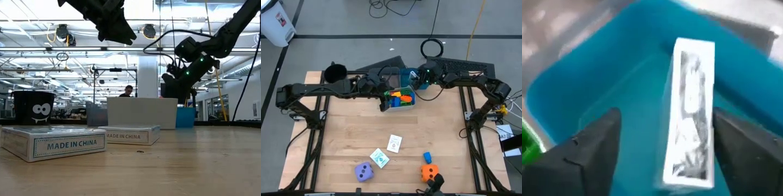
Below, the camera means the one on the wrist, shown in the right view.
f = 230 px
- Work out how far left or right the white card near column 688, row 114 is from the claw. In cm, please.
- right by 0.9 cm
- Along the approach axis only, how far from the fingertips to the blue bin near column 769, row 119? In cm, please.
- 5.0 cm
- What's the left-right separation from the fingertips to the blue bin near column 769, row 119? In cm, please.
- right by 8.2 cm
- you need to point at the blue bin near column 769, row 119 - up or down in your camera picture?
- down
